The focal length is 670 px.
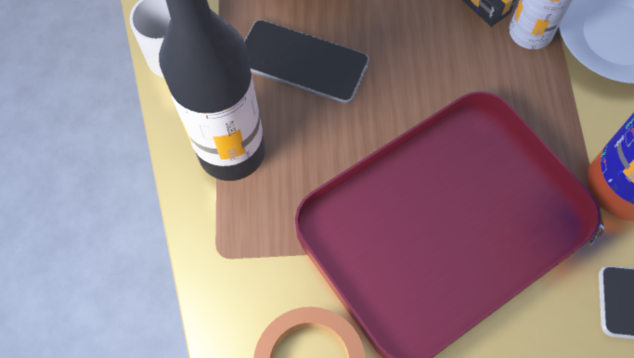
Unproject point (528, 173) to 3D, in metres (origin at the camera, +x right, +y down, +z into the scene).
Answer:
(0.233, -0.006, 0.729)

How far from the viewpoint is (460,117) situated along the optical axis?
0.76 metres

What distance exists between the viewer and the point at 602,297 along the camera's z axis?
66.9cm

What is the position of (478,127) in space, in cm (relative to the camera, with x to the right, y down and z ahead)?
(18.3, -5.8, 75.3)

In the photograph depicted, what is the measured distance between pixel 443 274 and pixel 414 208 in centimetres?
7.8

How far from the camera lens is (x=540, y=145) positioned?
0.72 meters

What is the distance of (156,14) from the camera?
30.40 inches

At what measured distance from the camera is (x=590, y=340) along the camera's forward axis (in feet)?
2.16

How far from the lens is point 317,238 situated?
70.3cm

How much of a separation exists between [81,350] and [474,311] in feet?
2.85

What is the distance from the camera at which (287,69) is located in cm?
78.2

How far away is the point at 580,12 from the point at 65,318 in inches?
41.29

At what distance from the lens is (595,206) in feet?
2.26

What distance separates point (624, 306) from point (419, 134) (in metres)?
0.28

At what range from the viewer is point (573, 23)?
0.80 meters

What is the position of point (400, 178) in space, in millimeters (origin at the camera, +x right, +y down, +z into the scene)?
(92, 0, 729)

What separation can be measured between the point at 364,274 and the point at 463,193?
0.465ft

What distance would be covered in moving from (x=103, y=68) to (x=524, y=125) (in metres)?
1.08
